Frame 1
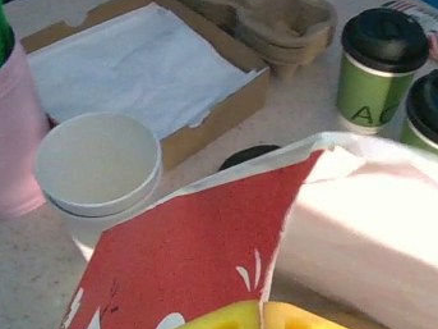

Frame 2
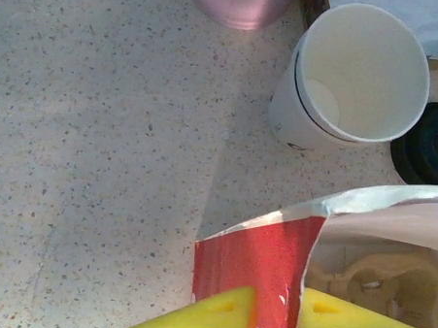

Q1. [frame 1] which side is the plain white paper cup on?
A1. left

